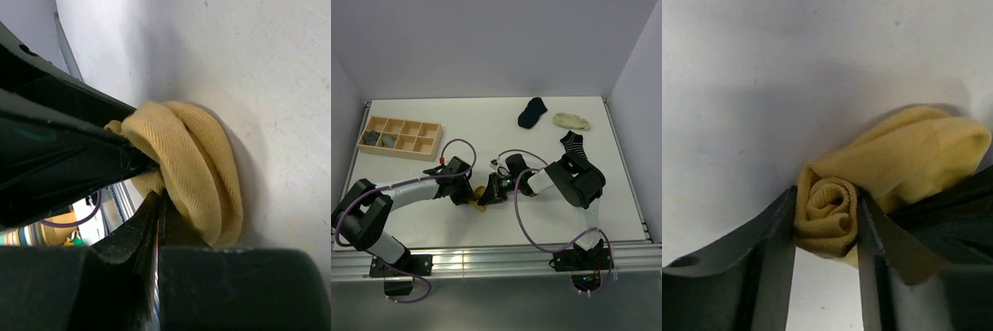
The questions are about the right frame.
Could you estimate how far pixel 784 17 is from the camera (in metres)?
0.11

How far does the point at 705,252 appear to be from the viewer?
0.272 ft

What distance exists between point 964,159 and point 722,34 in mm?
106

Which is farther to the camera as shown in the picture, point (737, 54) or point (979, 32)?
point (979, 32)

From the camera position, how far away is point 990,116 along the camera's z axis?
0.547 ft

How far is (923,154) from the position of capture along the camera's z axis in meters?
0.13

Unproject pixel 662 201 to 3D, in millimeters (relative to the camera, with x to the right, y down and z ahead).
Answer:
(-62, 13, 134)

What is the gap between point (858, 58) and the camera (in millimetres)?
126

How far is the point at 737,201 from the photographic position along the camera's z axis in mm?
145

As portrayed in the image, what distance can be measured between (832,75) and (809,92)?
0.01 metres

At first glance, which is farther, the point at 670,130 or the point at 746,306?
the point at 670,130

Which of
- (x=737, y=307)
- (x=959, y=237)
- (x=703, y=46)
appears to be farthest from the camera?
(x=959, y=237)

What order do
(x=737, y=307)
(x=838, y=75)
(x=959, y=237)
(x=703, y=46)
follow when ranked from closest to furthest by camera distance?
(x=737, y=307)
(x=703, y=46)
(x=838, y=75)
(x=959, y=237)

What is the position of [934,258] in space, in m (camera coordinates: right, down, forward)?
(0.025, 0.021, 0.080)

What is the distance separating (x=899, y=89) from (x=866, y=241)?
0.209 feet

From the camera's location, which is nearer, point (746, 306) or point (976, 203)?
point (746, 306)

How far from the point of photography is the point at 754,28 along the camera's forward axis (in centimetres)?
10.9

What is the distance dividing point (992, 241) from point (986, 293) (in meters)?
0.13

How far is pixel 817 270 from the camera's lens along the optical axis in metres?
0.19

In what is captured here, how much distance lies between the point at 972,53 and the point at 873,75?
4.6 centimetres

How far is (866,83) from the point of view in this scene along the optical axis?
0.13m

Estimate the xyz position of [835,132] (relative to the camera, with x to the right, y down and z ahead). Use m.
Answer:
(0.003, -0.013, 0.142)

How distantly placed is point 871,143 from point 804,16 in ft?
0.17
